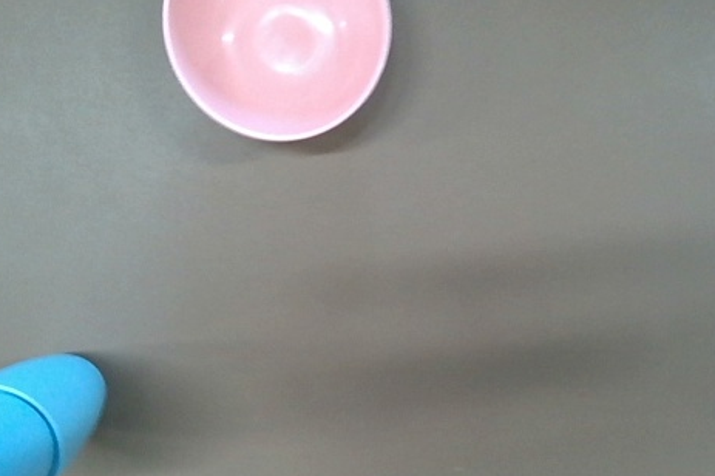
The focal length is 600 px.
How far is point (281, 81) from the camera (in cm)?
40.5
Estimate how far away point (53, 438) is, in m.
0.347
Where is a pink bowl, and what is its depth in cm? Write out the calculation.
Position in the image: (275, 6)
Endpoints: (164, 31), (389, 31)
Size in the image = 389 - 164 = 225 px
Real size ≈ 13.5 cm
Depth = focal length · real size / size in the image = 600 · 13.5 / 225 = 36.0 cm
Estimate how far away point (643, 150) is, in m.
0.443
